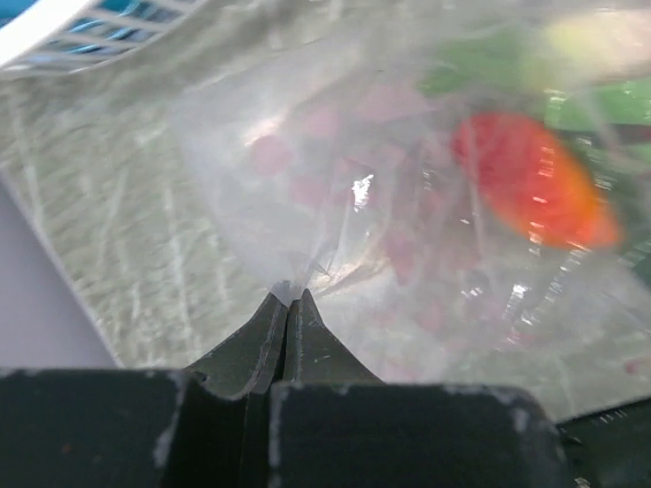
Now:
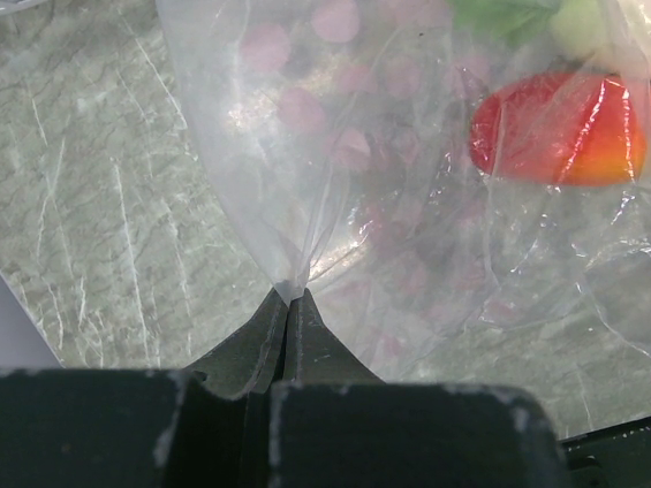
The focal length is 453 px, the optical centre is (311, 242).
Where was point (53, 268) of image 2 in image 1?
[112, 275]
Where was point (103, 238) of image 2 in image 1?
[154, 249]
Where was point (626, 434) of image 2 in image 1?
[606, 419]
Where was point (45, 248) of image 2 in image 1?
[106, 257]
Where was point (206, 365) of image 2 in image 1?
on the gripper
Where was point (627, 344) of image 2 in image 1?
[603, 338]
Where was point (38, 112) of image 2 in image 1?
[105, 146]
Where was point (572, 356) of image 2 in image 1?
[553, 348]
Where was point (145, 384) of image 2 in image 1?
on the gripper
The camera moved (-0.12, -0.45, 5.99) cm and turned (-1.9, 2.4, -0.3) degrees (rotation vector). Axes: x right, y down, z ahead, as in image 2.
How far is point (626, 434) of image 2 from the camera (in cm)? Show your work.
Match in image 1: (606, 419)
Lens distortion: small
Without the rotation = (606, 419) rotated by (1.9, -2.4, 0.3) degrees = (575, 399)
Parallax in x = 575 − 626 = -51 px
Pixels from centre = 575 − 311 = 264 px
Depth = (focal length × move right − pixels from centre × move ahead) ÷ parallax = (453 × (-0.12) − 264 × 5.99) ÷ (-51) = (-54.36 − 1581.36) ÷ (-51) = -1635.72 ÷ (-51) = 32.1 cm
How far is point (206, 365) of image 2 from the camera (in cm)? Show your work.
Match in image 1: it moves with the camera, so can't triangulate
Depth by eye ≈ 8.2 cm
